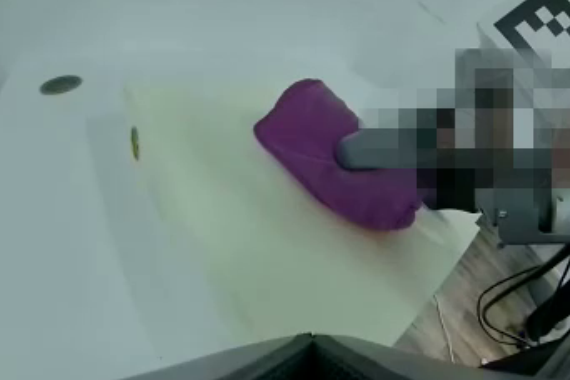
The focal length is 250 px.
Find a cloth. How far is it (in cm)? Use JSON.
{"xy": [327, 164], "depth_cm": 19.3}
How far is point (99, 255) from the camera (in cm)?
15.9
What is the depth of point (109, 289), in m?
0.148
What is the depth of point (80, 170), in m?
0.196
